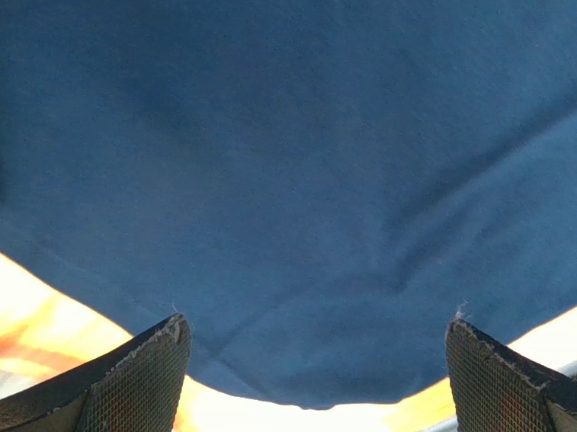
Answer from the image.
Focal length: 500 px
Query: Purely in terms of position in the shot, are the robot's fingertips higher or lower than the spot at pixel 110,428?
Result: higher
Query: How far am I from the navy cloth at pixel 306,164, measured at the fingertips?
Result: 8.9 centimeters
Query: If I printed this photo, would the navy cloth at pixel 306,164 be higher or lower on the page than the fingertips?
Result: higher
